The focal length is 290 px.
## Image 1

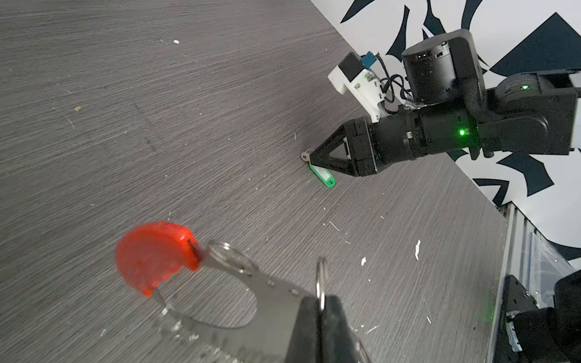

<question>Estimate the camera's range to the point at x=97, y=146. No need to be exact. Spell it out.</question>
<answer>thirty-one centimetres</answer>
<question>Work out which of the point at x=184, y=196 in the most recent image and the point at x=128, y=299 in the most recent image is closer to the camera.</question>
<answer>the point at x=128, y=299 in the most recent image</answer>
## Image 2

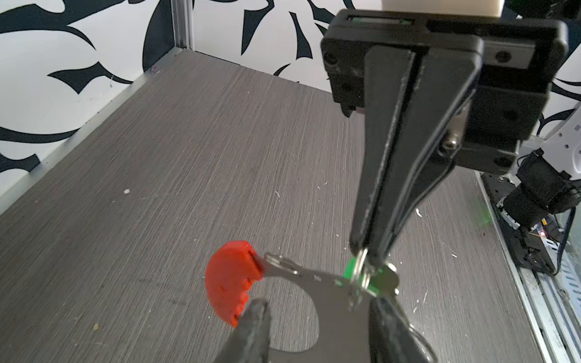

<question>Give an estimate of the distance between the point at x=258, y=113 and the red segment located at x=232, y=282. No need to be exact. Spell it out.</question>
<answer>forty-nine centimetres</answer>
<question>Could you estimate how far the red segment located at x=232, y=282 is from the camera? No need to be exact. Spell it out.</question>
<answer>fourteen centimetres</answer>
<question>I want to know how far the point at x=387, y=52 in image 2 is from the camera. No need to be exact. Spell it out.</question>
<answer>eleven centimetres</answer>
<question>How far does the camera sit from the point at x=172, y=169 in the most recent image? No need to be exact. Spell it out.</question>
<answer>forty-seven centimetres</answer>
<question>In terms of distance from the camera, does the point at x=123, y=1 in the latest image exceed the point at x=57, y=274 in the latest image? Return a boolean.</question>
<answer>true</answer>
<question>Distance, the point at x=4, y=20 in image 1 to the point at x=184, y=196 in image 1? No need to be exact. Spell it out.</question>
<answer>twenty-six centimetres</answer>
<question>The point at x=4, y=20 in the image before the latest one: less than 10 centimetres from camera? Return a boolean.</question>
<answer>false</answer>
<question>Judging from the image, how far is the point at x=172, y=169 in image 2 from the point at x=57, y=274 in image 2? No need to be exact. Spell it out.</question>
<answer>eighteen centimetres</answer>
